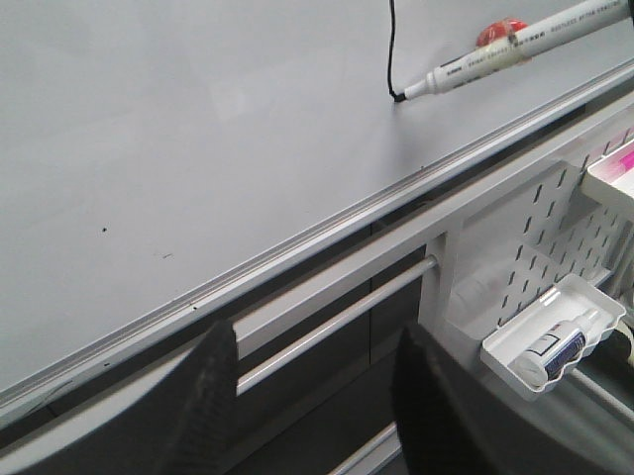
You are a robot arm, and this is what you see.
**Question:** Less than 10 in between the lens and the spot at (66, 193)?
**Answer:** yep

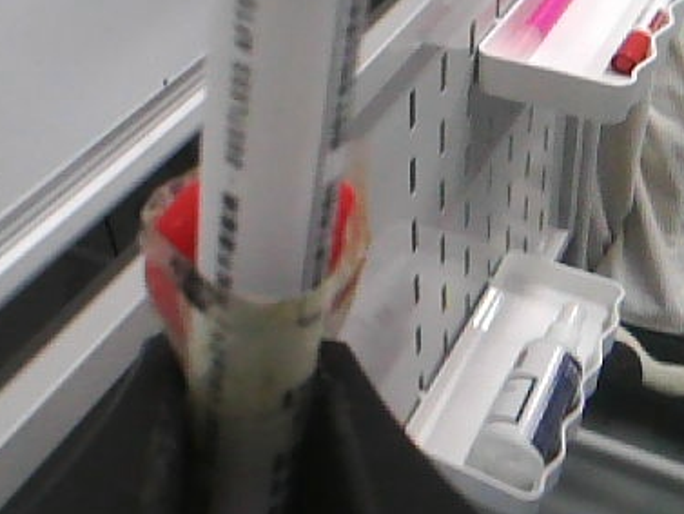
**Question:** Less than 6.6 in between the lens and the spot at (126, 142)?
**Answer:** nope

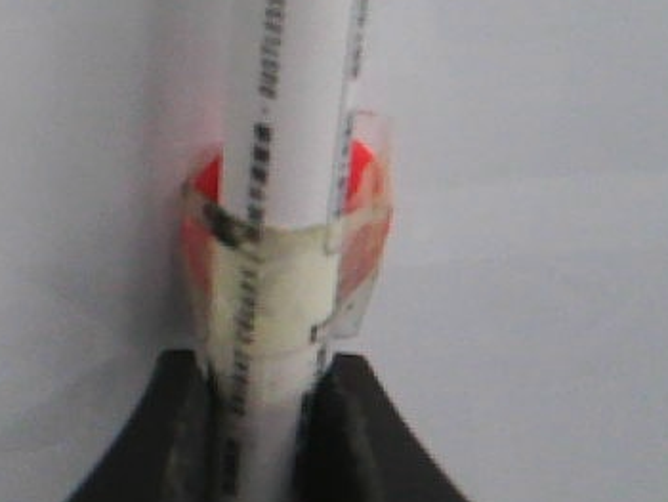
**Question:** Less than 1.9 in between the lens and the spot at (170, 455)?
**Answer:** nope

